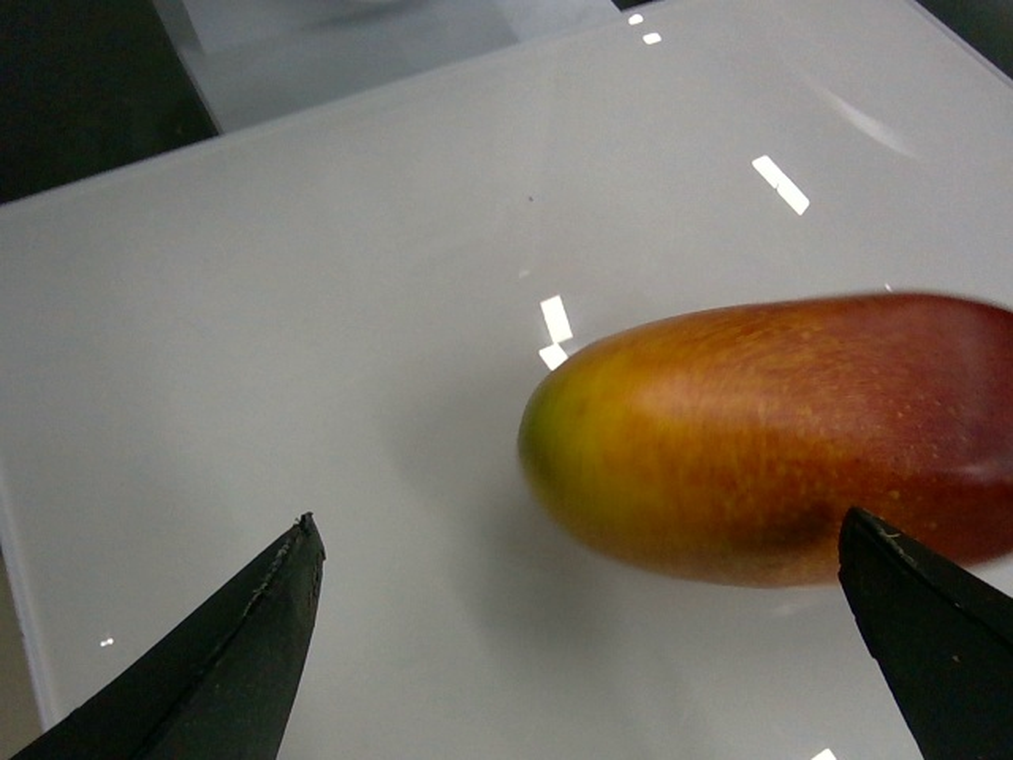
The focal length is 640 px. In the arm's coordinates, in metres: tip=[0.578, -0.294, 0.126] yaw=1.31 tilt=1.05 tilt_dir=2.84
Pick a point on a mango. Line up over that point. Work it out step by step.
Mango: pixel (705, 444)
Where the gripper would land: (538, 624)
Error right in the image ≈ 0.024 m
Error up in the image ≈ 0.017 m
Image right, in the arm's axes = (cos(yaw), sin(yaw)) = (cos(1.31), sin(1.31)) = (0.258, 0.966)
Image up, in the arm's axes = (-sin(yaw), cos(yaw)) = (-0.966, 0.258)
Move = error right × image right + error up × image up = 0.024 × (0.258, 0.966) + 0.017 × (-0.966, 0.258) = (-0.010, 0.028) m
Target = tip + move = (0.578, -0.294) + (-0.010, 0.028) = (0.568, -0.266) m
Length of the move = √((-0.010)² + 0.028²) = 0.030 m
Lined up before moving (within 0.02 m)? 0.030 ≥ 0.02, so no
